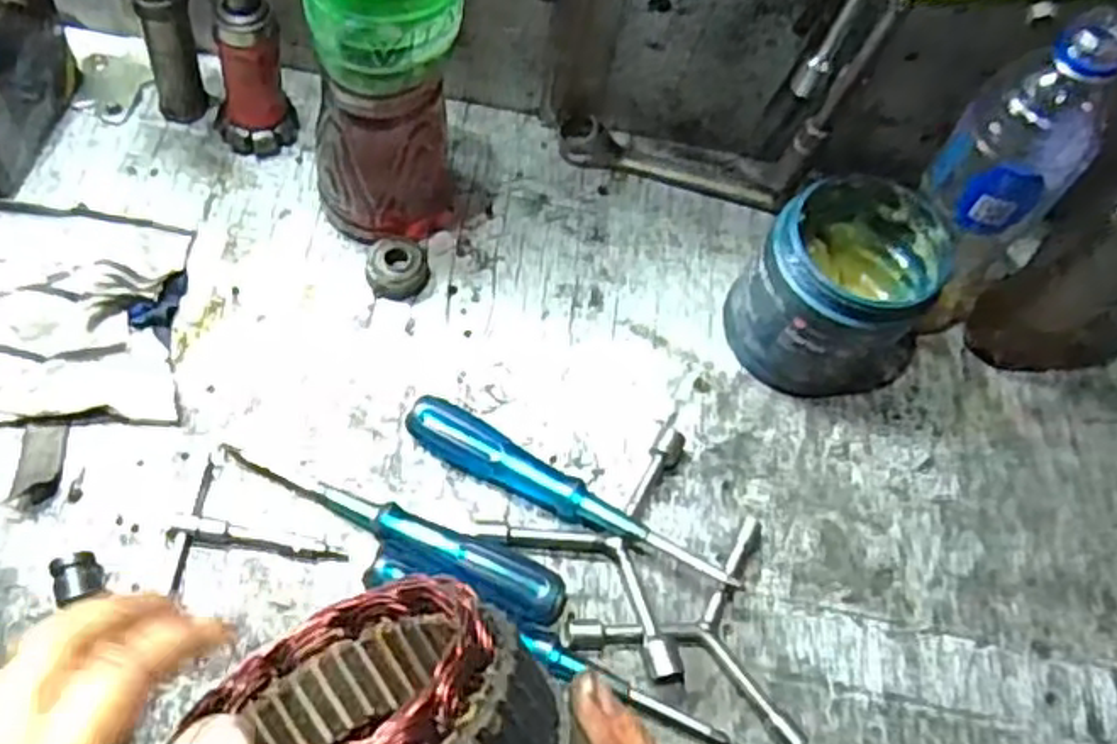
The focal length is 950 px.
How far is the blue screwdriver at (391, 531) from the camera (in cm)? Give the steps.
Edges: (228, 445), (566, 611)
Actual span across the line of sight ≈ 19.9 cm
Apparent span = √((566 − 228)² + (611 − 445)²) = 377 px
Distance from the camera = focal length × actual span ÷ apparent span = 950 × 19.9 ÷ 377 = 50.1 cm
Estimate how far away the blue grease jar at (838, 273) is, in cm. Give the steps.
Edges: (891, 181), (786, 395)
Actual span across the line of sight ≈ 13.6 cm
Apparent span = √((891 − 786)² + (395 − 181)²) = 238 px
Distance from the camera = focal length × actual span ÷ apparent span = 950 × 13.6 ÷ 238 = 54.3 cm
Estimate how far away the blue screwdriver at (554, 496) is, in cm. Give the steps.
Edges: (419, 398), (736, 587)
Actual span across the line of sight ≈ 20.1 cm
Apparent span = √((736 − 419)² + (587 − 398)²) = 369 px
Distance from the camera = focal length × actual span ÷ apparent span = 950 × 20.1 ÷ 369 = 51.7 cm
